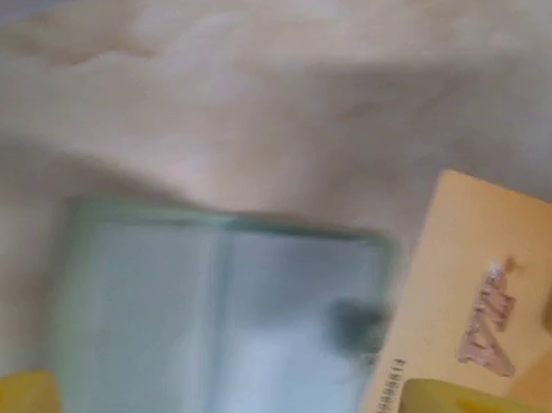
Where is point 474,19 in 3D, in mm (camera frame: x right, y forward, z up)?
(93, 276, 88)

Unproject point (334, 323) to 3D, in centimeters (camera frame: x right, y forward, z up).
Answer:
(2.3, 23.7, -4.8)

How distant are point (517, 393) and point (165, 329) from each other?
11.0 centimetres

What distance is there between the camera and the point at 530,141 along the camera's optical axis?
0.990ft

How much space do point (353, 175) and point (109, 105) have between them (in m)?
0.10

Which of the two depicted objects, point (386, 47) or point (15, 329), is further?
point (386, 47)

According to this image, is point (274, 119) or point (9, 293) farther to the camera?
point (274, 119)

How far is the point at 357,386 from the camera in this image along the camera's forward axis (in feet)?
0.82

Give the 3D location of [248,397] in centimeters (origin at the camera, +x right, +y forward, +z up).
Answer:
(-1.1, 22.1, -7.3)

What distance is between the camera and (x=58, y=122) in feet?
0.58

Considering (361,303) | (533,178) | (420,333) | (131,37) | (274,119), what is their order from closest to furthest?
(420,333) < (131,37) < (274,119) < (361,303) < (533,178)

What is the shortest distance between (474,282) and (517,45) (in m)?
0.17

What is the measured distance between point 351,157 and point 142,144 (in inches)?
3.57

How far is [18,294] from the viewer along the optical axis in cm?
17.4

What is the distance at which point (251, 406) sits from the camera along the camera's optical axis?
22.2 cm

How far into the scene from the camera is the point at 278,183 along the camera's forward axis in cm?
22.3

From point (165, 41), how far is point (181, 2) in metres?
0.02

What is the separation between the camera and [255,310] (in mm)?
220

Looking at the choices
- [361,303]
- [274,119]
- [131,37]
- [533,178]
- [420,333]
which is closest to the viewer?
[420,333]

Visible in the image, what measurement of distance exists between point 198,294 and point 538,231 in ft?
0.36

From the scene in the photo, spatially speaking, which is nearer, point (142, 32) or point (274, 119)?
point (142, 32)

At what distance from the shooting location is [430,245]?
168 millimetres

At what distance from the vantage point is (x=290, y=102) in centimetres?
22.4
